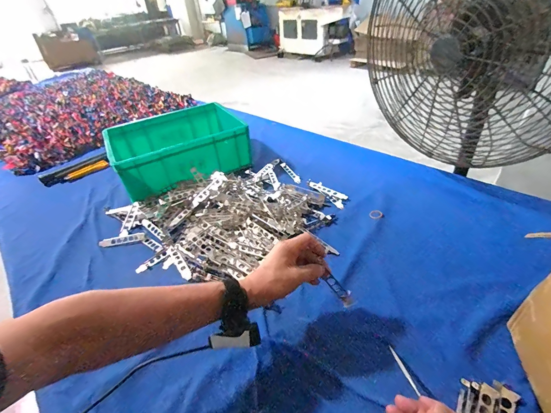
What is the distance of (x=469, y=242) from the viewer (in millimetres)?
611

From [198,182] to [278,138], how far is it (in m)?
0.455

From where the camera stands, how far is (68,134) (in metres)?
1.300

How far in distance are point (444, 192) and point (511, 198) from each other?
145 millimetres

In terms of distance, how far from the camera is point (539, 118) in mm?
550

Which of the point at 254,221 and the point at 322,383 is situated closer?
the point at 322,383

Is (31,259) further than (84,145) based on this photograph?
No

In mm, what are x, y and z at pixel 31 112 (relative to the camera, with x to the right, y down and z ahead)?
(-1395, -538, 1622)

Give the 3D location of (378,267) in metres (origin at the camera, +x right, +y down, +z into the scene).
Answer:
(0.214, 0.127, 0.590)

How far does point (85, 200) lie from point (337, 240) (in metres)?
0.780

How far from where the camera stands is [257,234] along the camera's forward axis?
2.158 feet

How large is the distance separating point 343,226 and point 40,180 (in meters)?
1.069

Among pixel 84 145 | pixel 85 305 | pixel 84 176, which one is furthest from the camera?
pixel 84 145

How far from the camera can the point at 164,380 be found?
1.450ft

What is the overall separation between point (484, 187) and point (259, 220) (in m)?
0.602

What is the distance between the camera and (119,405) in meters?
0.420

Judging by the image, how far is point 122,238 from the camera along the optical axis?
0.725 metres

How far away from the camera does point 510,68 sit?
543 mm

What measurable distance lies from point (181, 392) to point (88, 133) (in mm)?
1257

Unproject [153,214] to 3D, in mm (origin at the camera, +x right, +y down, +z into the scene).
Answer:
(-321, 22, 749)

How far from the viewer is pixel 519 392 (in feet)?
1.252

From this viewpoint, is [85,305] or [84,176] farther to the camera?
[84,176]

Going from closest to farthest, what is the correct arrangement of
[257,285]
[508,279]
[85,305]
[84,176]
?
[85,305] → [257,285] → [508,279] → [84,176]
